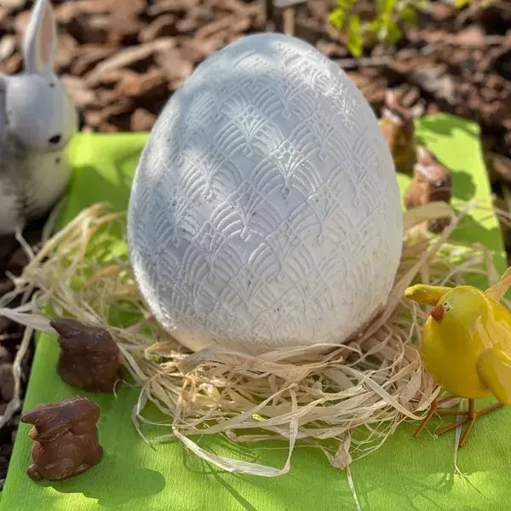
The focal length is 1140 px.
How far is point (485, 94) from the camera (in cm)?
66.0
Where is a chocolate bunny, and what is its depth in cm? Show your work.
Position in the image: (399, 132)
Endpoints: (393, 92), (406, 173)
Size in the image = √((406 − 393)² + (173 − 92)²) = 82 px
True size ≈ 4.1 cm
Depth = focal length × true size ÷ size in the image = 1140 × 4.1 ÷ 82 = 57.0 cm
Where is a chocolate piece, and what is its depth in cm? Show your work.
Position in the image: (429, 186)
Endpoints: (425, 147), (434, 232)
Size in the image = √((434 − 425)² + (232 − 147)²) = 85 px
True size ≈ 4.0 cm
Depth = focal length × true size ÷ size in the image = 1140 × 4.0 ÷ 85 = 53.6 cm
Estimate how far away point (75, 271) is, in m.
0.523
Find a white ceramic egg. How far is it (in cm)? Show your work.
Position in the image: (266, 202)
Endpoints: (253, 353), (278, 36)
Size in the image = √((278 − 253)² + (353 − 36)²) = 318 px
True size ≈ 12.4 cm
Depth = focal length × true size ÷ size in the image = 1140 × 12.4 ÷ 318 = 44.5 cm
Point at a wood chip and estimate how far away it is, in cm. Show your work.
Position in the image: (129, 58)
Endpoints: (87, 77), (173, 39)
Size in the image = √((173 − 87)² + (77 − 39)²) = 94 px
True size ≈ 5.8 cm
Depth = focal length × true size ÷ size in the image = 1140 × 5.8 ÷ 94 = 70.3 cm
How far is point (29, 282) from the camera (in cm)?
52.4
